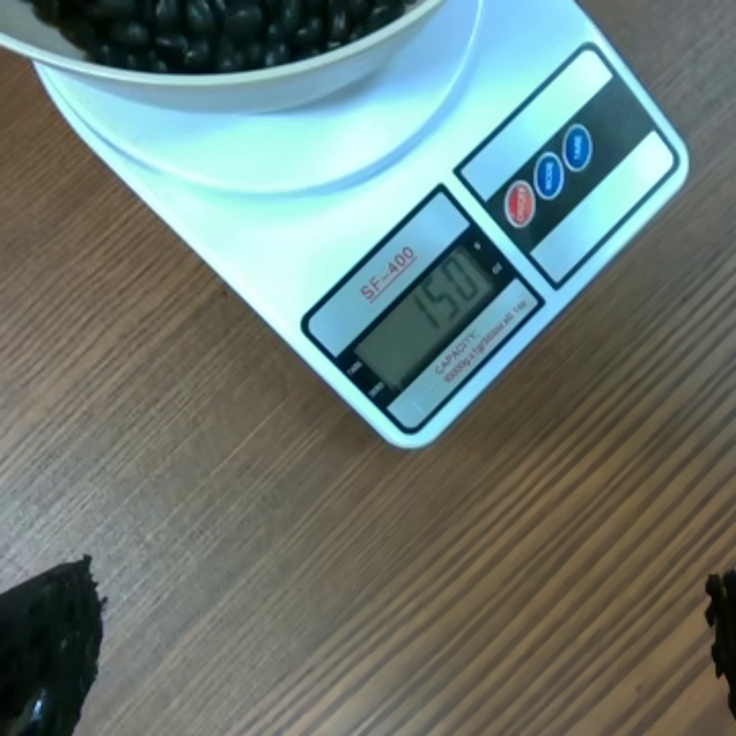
Euclidean distance to the scale near 409,211 from fingertips: 0.153 m
fingertips → the bowl near 260,90: 0.110 m
fingertip advance needed to reach the display near 446,297: 0.144 m
the display near 446,297 offset from gripper (L/R): right 0.008 m
